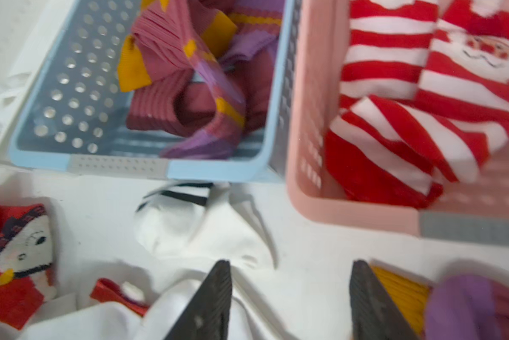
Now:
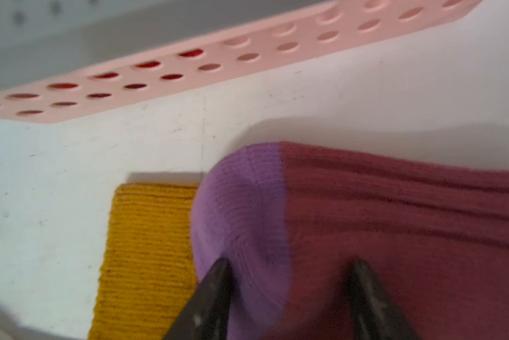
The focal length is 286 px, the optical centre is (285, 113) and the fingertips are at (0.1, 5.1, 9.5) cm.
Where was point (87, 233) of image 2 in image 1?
[335, 286]
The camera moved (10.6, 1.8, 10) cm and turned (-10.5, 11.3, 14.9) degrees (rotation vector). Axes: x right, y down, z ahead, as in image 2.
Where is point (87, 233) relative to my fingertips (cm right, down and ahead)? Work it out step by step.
Same point in image 1: (335, 286)
Lens distortion: small
Corrected for the turn = (335, 286) rotated by (10.5, -11.3, -14.9) degrees = (309, 209)
Disparity in x = 309 − 87 = 222 px
Pixels from centre = 309 − 285 = 24 px
Depth = (focal length × move right − pixels from centre × move ahead) / disparity = (286 × 10.6 − 24 × 10) / 222 = (3031.6 − 240) / 222 = 2791.6 / 222 = 12.6 cm
Right of the camera ≈ -8.7 cm
Down from the camera ≈ 5.0 cm
Offset = (right, down, depth) − fingertips = (-8.7, 5.0, 12.6) − (0.1, 5.1, 9.5) = (-8.8, -0.1, 3.1) cm
Would the fingertips close on that exact spot? no
